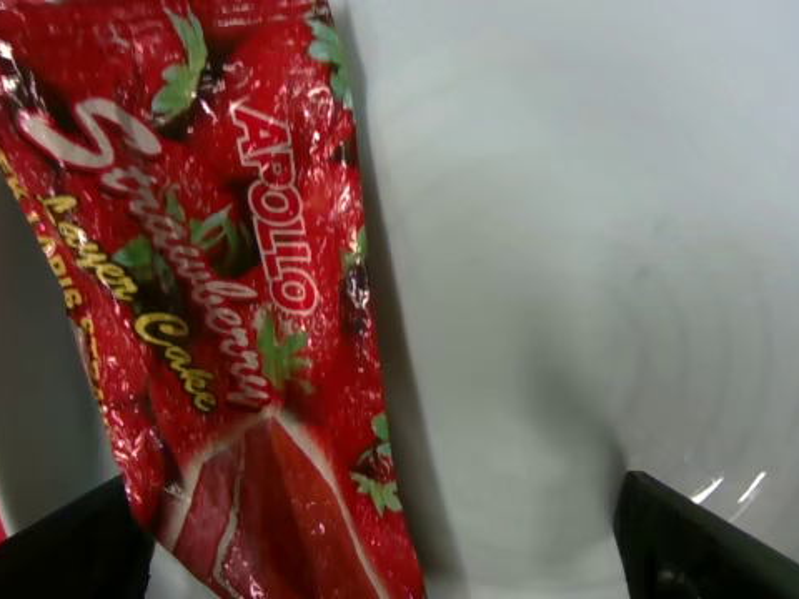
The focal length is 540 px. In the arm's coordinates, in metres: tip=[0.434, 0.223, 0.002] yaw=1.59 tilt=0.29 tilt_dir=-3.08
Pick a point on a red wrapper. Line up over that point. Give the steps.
Red wrapper: pixel (155, 110)
Spot straight below the gripper: (384, 496)
Error right in the picture: about -0.034 m
Error up in the picture: about 0.064 m
Picture right, in the arm's axes = (cos(yaw), sin(yaw)) = (cos(1.59), sin(1.59)) = (-0.019, 1.000)
Picture up, in the arm's axes = (-sin(yaw), cos(yaw)) = (-1.000, -0.019)
Move = error right * picture right + error up * picture up = -0.034 * (-0.019, 1.000) + 0.064 * (-1.000, -0.019) = (-0.063, -0.035) m
Target = tip + move = (0.434, 0.223) + (-0.063, -0.035) = (0.371, 0.188) m
Distance to move = sqrt((-0.063)^2 + (-0.035)^2) = 0.072 m
Lined up before the move (within 0.02 m)? 0.072 >= 0.02, so no
